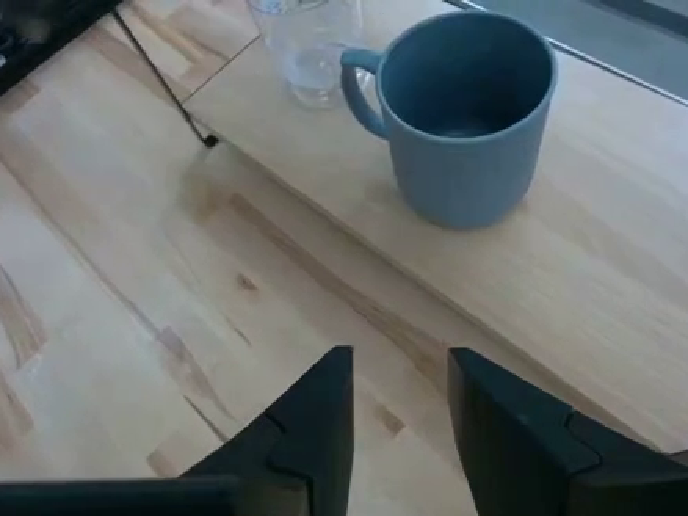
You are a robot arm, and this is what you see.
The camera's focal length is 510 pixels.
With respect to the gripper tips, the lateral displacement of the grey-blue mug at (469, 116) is five centimetres right.
